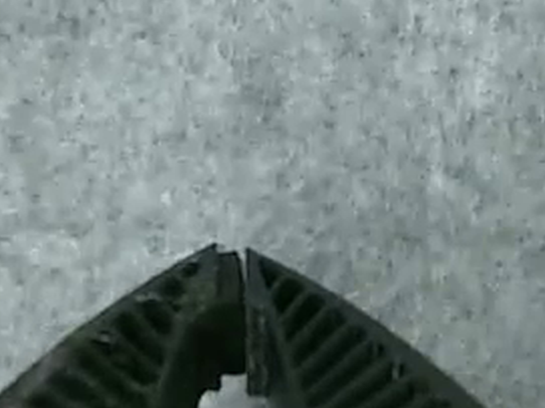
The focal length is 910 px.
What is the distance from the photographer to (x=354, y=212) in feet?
0.442

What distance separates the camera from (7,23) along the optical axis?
135mm

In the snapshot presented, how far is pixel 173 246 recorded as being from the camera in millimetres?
135

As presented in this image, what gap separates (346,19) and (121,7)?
33 mm

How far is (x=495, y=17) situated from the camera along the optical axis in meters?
0.135

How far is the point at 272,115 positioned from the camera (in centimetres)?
13.5

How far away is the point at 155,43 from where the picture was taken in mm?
135

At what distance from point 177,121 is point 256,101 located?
0.012 metres

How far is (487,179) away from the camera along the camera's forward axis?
135 millimetres

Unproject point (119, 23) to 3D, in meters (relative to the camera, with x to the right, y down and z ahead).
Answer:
(-0.023, -0.027, 0.135)

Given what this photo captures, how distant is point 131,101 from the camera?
13.5 cm

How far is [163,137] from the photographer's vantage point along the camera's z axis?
135mm

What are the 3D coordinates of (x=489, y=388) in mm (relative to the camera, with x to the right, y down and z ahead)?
(32, 27, 135)

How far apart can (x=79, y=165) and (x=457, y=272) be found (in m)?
0.058

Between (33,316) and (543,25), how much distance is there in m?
0.087

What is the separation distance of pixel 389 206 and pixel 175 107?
0.114 feet

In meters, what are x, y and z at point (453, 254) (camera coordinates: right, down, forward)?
(0.027, 0.007, 0.134)
